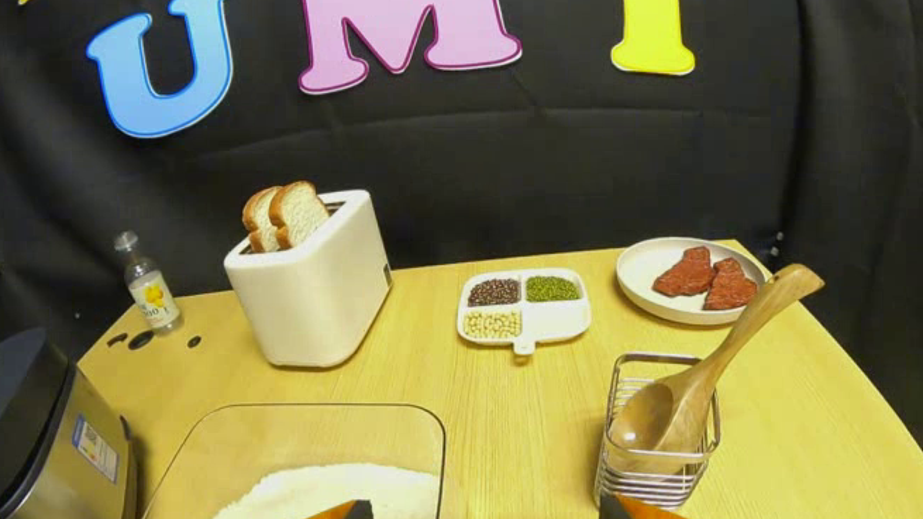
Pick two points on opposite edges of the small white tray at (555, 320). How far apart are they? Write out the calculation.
True span ≈ 16.6 cm
Edge pixels: (455, 312), (591, 312)
Apparent span = 591 - 455 = 136 px
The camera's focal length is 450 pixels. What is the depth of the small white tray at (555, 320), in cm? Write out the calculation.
Distance = focal length · true span / apparent span = 450 · 16.6 / 136 = 54.9 cm
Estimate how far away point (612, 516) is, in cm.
12.5
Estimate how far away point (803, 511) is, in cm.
25.6
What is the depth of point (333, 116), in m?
0.637
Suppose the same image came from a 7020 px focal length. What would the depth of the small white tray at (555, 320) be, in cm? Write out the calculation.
Distance = focal length · true span / apparent span = 7020 · 16.6 / 136 = 856.9 cm
